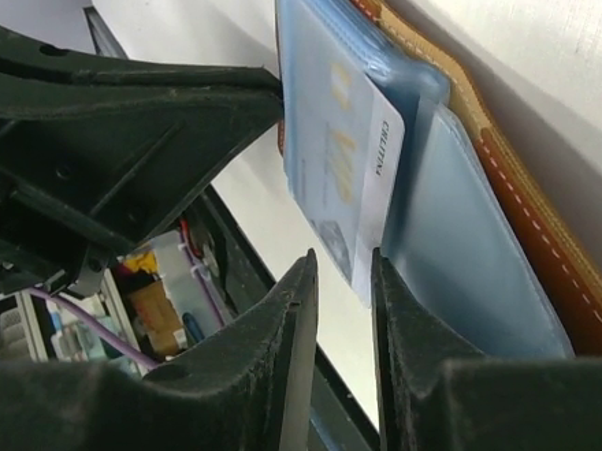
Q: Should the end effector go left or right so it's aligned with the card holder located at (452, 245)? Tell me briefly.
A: Right!
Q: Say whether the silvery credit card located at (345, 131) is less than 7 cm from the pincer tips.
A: yes
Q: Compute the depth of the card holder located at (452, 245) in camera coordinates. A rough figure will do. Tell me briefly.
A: Roughly 12 cm from the viewpoint.
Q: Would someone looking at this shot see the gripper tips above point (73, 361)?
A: Yes.
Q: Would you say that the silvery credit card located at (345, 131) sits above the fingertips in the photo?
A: Yes.
